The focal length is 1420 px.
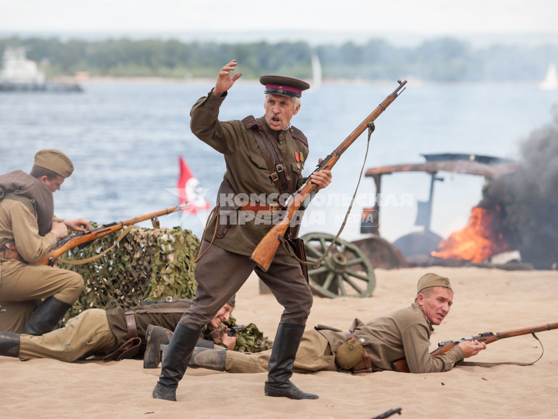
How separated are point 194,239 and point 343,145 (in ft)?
10.2

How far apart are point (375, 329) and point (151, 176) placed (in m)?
69.2

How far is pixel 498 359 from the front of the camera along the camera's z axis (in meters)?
11.5

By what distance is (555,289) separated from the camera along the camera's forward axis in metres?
17.4

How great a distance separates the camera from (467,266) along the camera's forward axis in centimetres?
2217

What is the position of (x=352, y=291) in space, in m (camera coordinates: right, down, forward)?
(0.94, 1.05, 18.17)

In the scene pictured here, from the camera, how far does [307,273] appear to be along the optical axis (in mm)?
8835

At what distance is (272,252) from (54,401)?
158 cm

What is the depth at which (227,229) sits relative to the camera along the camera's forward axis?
8549 mm

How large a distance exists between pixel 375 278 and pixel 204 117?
31.7ft

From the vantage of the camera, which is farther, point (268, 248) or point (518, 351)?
point (518, 351)

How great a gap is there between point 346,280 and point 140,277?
4.90 m

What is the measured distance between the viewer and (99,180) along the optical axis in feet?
251

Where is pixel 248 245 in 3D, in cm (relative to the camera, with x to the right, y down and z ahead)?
(-18, 22, 847)

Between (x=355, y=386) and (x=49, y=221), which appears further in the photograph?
(x=49, y=221)

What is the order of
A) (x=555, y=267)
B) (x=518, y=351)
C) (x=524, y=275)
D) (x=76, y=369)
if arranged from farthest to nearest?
(x=555, y=267) → (x=524, y=275) → (x=518, y=351) → (x=76, y=369)

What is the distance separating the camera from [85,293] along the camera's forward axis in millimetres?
12604

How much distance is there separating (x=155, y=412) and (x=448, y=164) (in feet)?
51.4

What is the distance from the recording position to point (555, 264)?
23474 mm

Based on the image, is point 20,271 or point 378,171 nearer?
point 20,271

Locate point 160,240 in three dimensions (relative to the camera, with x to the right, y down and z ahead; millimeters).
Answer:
(-991, 255, 11873)

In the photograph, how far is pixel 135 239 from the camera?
12.2 meters

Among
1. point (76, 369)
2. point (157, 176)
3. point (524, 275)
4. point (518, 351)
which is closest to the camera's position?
point (76, 369)
